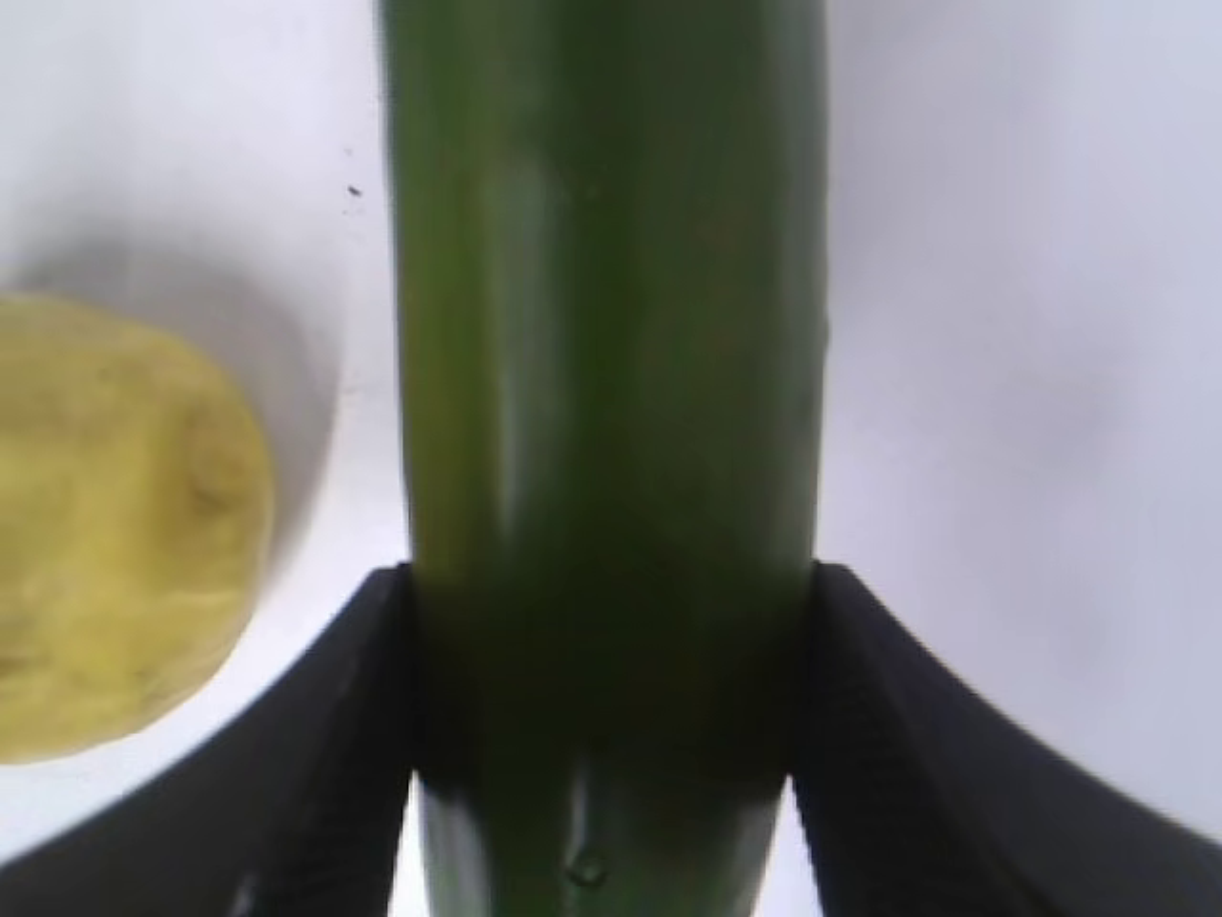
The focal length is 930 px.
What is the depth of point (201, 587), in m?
0.143
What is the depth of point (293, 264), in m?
0.177
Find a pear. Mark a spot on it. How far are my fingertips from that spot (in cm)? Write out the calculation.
Where the fingertips would meet: pixel (606, 620), depth ≈ 12.1 cm
Pear: pixel (115, 537), depth ≈ 13.1 cm
Ahead = object depth − fingertip depth = 13.1 − 12.1 = 1.0 cm
Right of the fingertips ≈ -6.8 cm
Down from the fingertips ≈ -1.0 cm
Distance = √(ahead² + right² + down²) = √(1.0² + (-6.8)² + (-1.0)²) = 6.9 cm
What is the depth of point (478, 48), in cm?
8.5
